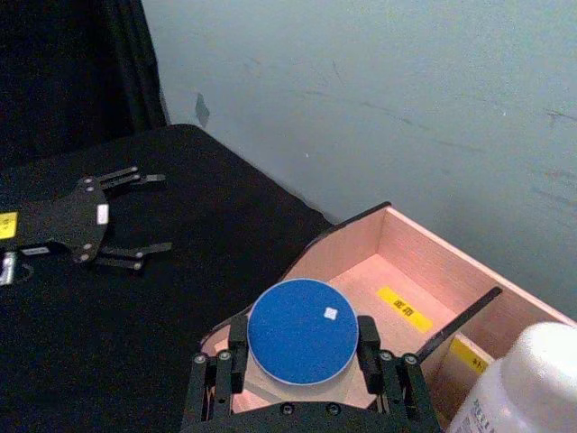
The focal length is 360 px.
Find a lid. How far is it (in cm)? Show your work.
Pixel: (303, 331)
Opposite edges: (247, 332), (358, 332)
Size in the image = 358 - 247 = 111 px
True size ≈ 4.6 cm
Distance from the camera = focal length · true size / size in the image = 360 · 4.6 / 111 = 14.9 cm
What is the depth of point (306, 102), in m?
0.466
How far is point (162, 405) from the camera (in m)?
0.311
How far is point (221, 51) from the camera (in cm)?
58.6
